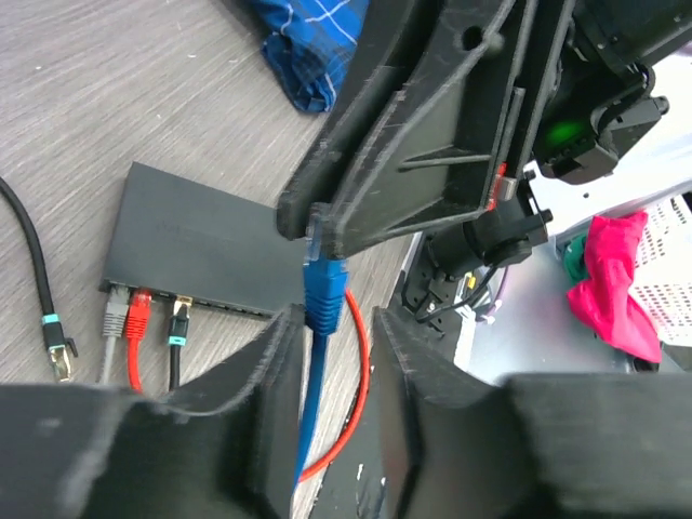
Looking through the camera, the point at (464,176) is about 17 centimetres away.
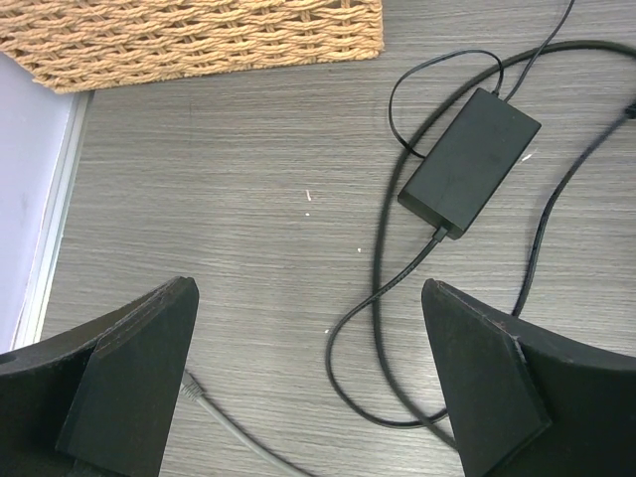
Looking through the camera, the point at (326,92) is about 36 centimetres away.
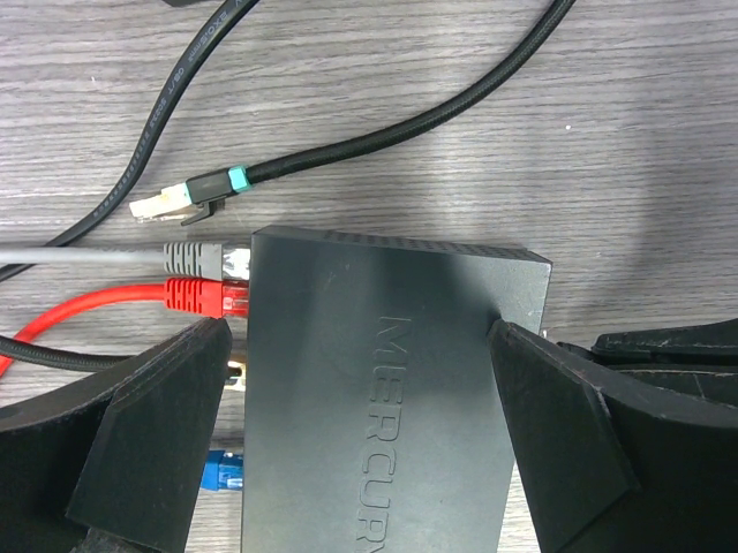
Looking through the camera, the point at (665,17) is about 15 centimetres away.
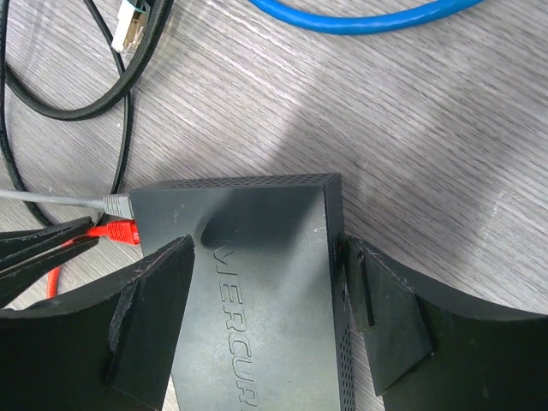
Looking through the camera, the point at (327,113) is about 14 centimetres away.
